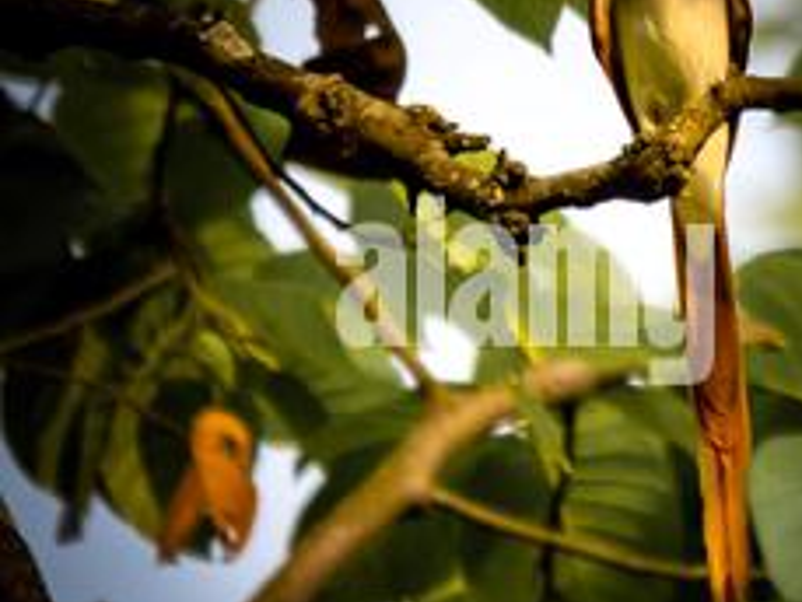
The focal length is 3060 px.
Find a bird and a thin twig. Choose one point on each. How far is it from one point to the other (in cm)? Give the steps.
Bird: at (663, 75), depth ≈ 107.4 cm
Thin twig: at (320, 243), depth ≈ 102.0 cm
Offset across the image ≈ 13.2 cm
Depth offset = 107.4 - 102.0 = 5.4 cm
Total distance = sqrt(offset across the image^2 + depth offset^2) = sqrt(13.2^2 + 5.4^2) = 14.3 cm
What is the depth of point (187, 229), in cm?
110.9
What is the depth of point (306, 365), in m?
1.112
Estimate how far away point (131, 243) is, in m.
1.091
